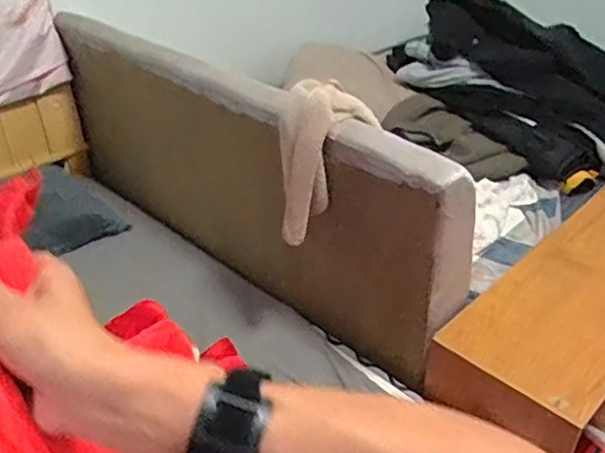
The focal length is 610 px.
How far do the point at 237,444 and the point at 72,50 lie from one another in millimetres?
1878

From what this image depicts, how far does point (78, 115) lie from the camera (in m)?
2.041

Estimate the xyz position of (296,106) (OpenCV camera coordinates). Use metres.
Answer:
(-0.012, -0.244, 1.229)

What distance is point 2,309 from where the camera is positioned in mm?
332

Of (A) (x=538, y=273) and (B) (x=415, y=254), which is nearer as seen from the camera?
(B) (x=415, y=254)

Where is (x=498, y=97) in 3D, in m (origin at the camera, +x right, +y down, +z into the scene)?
(0.715, -0.472, 2.214)

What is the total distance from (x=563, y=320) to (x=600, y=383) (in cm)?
16.2

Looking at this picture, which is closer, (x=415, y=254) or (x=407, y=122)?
(x=415, y=254)

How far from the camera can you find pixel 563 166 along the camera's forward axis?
2088 mm

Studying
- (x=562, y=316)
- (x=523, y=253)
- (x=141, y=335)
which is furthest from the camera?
(x=523, y=253)

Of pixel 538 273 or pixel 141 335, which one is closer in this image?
pixel 141 335

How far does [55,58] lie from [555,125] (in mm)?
1679

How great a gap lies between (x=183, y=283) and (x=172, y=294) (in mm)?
42

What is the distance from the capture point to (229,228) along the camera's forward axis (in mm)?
1615

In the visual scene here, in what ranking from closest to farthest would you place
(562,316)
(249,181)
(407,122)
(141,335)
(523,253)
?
(141,335) → (562,316) → (249,181) → (523,253) → (407,122)

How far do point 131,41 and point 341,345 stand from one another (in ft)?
3.308

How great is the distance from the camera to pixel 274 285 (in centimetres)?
154.8

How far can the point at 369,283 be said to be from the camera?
132.3 centimetres

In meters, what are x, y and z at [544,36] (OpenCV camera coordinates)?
(1.002, -0.789, 2.524)

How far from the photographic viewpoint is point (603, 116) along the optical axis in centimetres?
208.9

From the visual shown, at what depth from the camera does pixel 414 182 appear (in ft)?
3.562

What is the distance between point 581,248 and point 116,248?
1238 mm

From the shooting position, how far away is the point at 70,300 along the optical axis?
35.1cm
